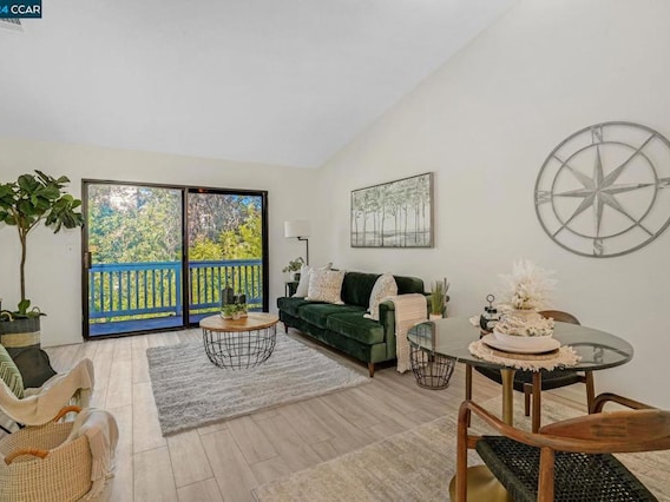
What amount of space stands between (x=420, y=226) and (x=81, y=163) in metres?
4.29

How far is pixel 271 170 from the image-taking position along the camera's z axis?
6013 mm

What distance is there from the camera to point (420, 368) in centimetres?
343

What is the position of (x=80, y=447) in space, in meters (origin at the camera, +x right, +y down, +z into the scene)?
(-1.12, 0.86, 1.66)

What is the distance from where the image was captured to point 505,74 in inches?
130

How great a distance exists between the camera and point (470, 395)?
2.40m

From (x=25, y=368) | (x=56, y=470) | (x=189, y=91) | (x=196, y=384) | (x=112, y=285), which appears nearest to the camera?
(x=56, y=470)

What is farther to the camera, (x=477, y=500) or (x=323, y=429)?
(x=323, y=429)

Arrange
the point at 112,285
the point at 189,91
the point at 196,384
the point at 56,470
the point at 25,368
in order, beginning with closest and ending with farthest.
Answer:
the point at 56,470 → the point at 25,368 → the point at 196,384 → the point at 189,91 → the point at 112,285

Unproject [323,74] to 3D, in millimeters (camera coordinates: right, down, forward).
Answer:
(-117, -1902, 3985)

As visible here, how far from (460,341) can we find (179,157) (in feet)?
15.9

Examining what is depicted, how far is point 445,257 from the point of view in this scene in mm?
3924

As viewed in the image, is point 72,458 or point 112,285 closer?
point 72,458

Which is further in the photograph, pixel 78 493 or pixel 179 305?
pixel 179 305

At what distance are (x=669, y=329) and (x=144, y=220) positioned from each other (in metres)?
5.81

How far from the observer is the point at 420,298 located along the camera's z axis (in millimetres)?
3586

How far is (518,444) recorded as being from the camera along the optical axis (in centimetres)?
138

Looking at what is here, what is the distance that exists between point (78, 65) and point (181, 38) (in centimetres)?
105

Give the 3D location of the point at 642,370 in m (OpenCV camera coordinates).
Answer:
(2.13, 0.83, 2.49)

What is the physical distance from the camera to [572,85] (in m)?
2.82

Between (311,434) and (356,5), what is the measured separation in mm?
3345

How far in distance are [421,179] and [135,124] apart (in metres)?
3.46

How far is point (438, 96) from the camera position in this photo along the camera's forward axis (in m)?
3.98
